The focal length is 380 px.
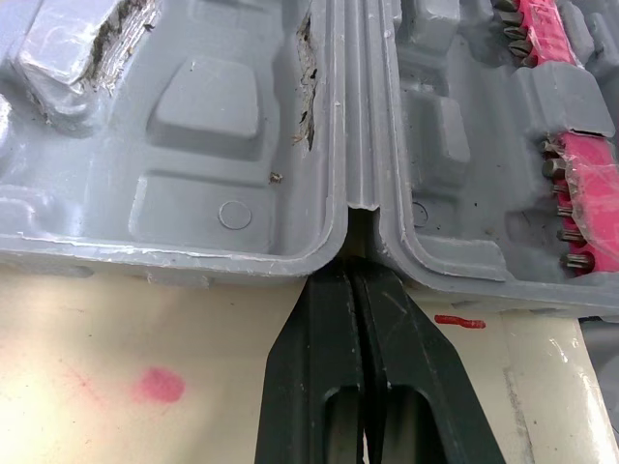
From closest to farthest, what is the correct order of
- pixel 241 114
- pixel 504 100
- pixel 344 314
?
1. pixel 344 314
2. pixel 241 114
3. pixel 504 100

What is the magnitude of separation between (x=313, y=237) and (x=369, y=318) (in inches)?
0.90

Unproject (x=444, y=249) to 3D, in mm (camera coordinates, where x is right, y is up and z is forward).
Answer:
(30, -4, 87)

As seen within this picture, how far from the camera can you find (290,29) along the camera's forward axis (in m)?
0.118

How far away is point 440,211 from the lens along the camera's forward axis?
0.359ft

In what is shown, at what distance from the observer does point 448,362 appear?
62mm

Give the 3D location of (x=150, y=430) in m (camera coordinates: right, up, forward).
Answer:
(-0.037, -0.045, 0.085)

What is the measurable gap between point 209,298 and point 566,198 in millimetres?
107

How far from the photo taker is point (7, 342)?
84 millimetres

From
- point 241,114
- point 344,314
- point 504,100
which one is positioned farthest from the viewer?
point 504,100

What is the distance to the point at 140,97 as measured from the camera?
4.00 inches

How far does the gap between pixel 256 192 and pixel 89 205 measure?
0.039 m

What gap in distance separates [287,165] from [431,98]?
0.184ft

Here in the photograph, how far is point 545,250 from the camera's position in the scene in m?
0.112

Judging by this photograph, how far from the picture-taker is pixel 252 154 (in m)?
0.101

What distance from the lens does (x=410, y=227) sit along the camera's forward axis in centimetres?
8.4

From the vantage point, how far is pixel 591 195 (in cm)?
11.0

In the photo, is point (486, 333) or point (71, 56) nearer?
point (71, 56)

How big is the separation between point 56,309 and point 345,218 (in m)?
0.070

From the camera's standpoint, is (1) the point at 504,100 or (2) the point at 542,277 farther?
(1) the point at 504,100

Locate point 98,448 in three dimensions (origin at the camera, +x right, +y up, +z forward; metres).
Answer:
(-0.046, -0.047, 0.081)

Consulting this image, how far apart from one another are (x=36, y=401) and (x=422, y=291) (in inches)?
3.46

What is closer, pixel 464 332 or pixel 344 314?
pixel 344 314
